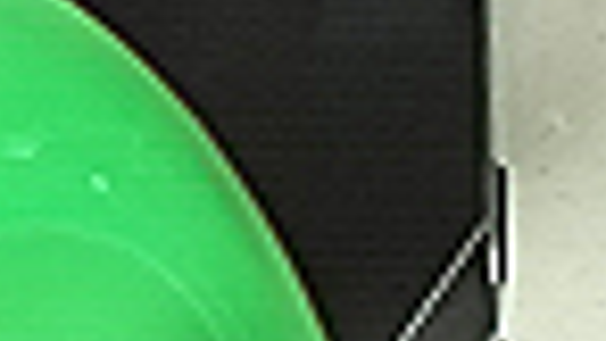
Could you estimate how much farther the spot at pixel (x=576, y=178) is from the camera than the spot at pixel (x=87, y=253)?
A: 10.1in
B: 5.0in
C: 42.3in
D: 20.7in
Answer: D: 20.7in
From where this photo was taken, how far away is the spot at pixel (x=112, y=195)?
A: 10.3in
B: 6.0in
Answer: B: 6.0in
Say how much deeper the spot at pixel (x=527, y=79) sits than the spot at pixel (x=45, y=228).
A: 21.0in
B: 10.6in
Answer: A: 21.0in
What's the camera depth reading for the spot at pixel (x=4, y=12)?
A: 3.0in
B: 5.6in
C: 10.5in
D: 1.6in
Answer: B: 5.6in
